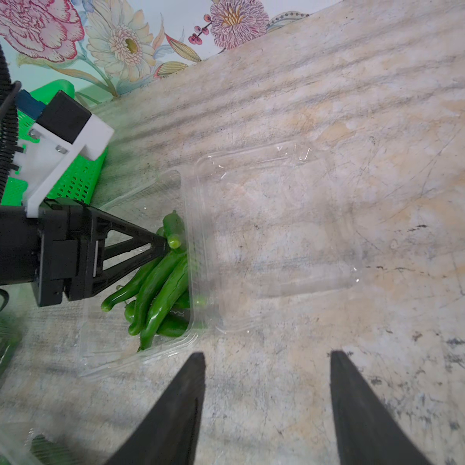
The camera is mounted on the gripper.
Operator: Could you estimate how far the green basket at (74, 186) is from the fingertips of the gripper? No need to be exact.
Robot: 411 millimetres
Operator: What lateral offset do the fingertips have to make up to be aligned with the small green pepper at (175, 286)? No need to be exact.
Robot: left: 87 millimetres
Operator: If the end effector travels 300 millimetres straight along where it's pointed, does it stop short of the small green pepper at (175, 286)? Return a boolean.
Robot: false
